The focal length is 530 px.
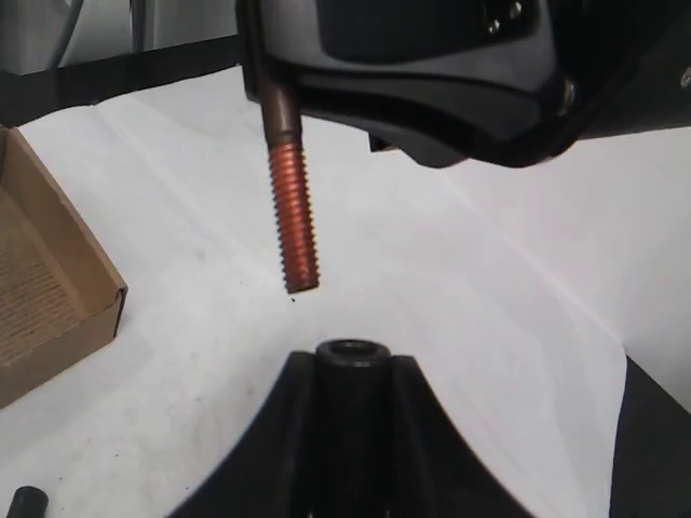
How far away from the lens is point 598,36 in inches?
4.94

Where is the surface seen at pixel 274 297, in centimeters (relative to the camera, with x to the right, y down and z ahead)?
(-5.5, 4.7, 41.1)

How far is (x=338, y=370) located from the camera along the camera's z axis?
0.322 ft

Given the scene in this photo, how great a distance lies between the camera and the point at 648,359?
533mm

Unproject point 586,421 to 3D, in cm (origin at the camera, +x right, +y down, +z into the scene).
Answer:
(20.0, 15.4, 44.9)

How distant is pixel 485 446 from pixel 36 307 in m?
0.313

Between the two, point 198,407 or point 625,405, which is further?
point 625,405

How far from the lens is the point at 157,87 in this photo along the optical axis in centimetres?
55.7

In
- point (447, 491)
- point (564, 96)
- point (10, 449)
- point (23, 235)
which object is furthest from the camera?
point (23, 235)

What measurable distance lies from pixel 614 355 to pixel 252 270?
1.215 feet

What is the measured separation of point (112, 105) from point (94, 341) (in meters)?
0.277

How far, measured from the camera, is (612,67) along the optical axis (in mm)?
121

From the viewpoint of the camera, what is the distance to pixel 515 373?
1.498 feet

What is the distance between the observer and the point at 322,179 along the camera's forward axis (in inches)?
21.98

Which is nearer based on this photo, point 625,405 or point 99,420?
point 99,420

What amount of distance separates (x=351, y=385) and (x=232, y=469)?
0.027m

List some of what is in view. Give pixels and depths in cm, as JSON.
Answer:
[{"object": "black sleeve", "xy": [351, 364], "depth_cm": 9.8}, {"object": "copper-coloured bolt", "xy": [294, 221], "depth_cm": 12.1}]

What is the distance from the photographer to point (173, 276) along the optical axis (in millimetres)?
388
